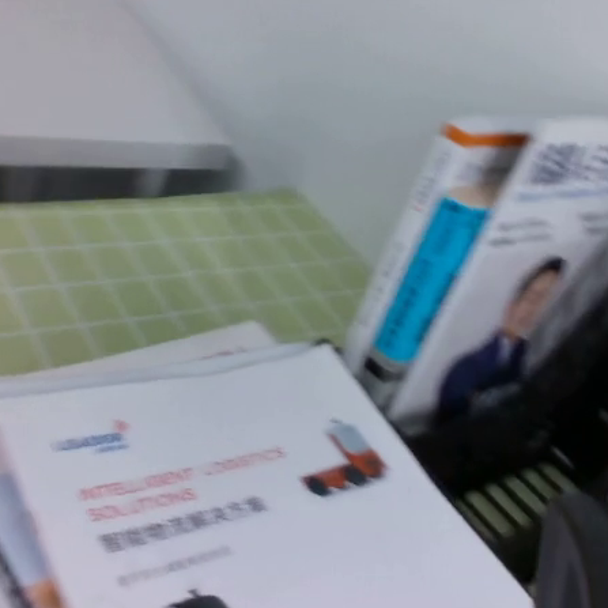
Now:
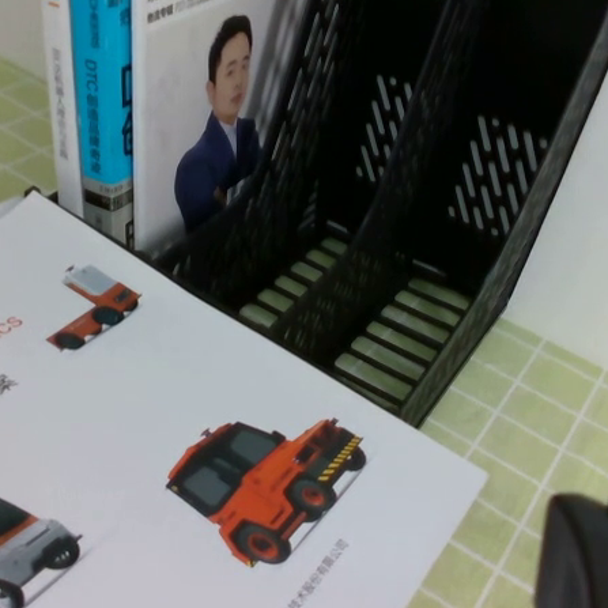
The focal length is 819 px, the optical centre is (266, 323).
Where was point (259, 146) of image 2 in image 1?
[526, 365]
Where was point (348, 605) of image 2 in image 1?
out of view
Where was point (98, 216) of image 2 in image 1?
[372, 383]
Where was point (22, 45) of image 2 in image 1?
[333, 201]
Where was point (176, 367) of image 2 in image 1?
[403, 548]
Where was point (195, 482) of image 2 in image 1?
out of view
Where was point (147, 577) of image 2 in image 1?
out of view
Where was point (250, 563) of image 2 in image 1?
out of view
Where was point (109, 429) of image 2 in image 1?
[333, 581]
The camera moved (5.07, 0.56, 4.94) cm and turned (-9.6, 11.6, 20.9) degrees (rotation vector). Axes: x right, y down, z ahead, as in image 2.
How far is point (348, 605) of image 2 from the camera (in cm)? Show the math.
In image 1: out of view, so can't triangulate
Depth by eye ≈ 31.4 cm
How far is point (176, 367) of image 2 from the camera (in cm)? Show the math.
In image 1: (403, 548)
Lens distortion: small
Corrected for the turn = (403, 548) rotated by (9.6, -11.6, -20.9) degrees = (281, 374)
Parallax in x = 281 - 176 = 105 px
Pixels from centre = 281 - 266 = 15 px
Depth = (focal length · move right - pixels from centre · move ahead) / parallax = (819 · 5.07 - 15 · 4.94) / 105 = (4152.33 - 74.1) / 105 = 4078.23 / 105 = 38.8 cm
